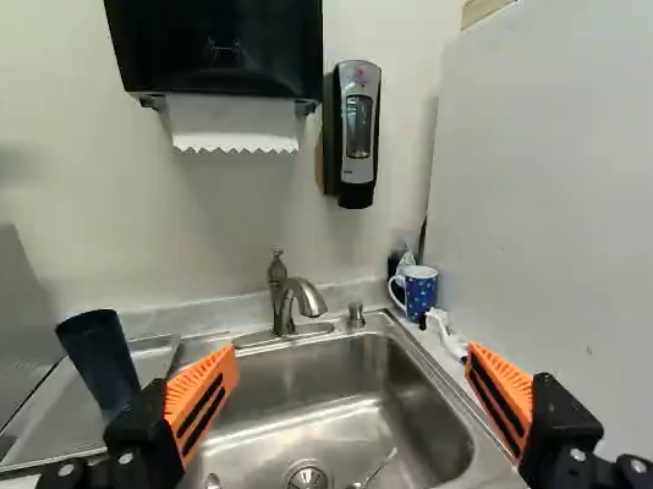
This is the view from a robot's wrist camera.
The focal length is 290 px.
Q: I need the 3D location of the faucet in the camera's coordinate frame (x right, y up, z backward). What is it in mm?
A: -132, -5, -619
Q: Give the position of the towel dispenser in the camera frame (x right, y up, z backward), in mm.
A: -164, 357, -414
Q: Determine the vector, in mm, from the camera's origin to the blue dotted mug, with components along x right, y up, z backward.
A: 180, 16, -750
